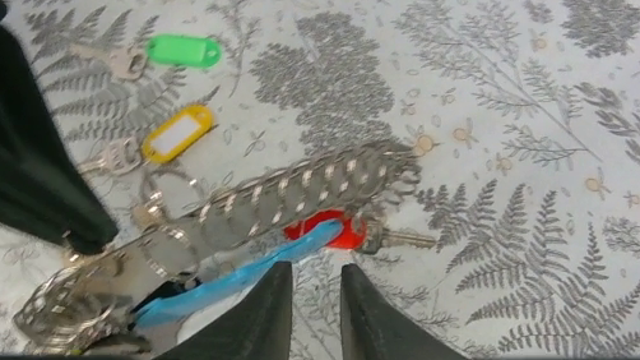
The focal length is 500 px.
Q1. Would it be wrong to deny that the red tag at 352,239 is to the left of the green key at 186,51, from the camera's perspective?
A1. No.

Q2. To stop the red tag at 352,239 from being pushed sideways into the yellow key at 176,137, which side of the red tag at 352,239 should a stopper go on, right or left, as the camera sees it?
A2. Left.

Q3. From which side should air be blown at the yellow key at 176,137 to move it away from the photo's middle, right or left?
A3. Right.

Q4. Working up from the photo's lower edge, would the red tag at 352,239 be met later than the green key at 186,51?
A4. No.

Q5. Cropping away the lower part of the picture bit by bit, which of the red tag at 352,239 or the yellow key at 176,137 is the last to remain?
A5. The yellow key.

